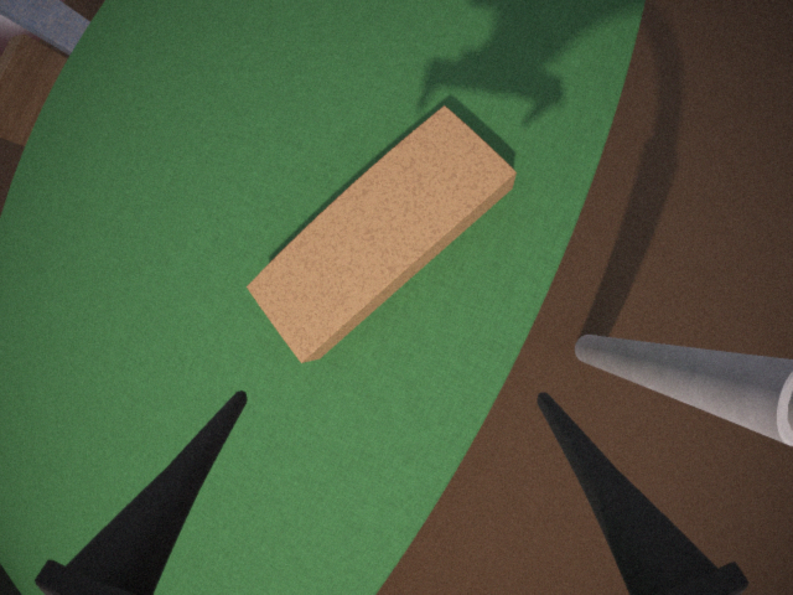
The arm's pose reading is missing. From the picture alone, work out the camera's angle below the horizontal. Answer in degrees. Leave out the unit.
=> 78
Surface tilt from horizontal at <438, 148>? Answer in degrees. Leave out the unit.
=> 0
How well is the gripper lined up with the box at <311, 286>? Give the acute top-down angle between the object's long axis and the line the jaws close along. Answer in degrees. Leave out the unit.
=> 41
